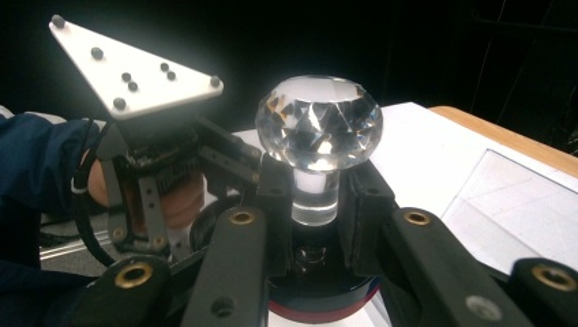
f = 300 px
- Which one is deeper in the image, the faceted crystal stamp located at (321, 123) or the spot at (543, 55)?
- The spot at (543, 55).
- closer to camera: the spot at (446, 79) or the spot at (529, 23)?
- The spot at (529, 23).
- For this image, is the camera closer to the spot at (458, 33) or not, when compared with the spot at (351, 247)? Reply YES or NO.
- NO.
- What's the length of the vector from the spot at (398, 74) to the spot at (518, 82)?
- ~0.472 m.
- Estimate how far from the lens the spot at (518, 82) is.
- ~1.211 m.
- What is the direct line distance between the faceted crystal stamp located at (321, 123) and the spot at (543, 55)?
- ~1.495 m.
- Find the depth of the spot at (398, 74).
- ~1.372 m.
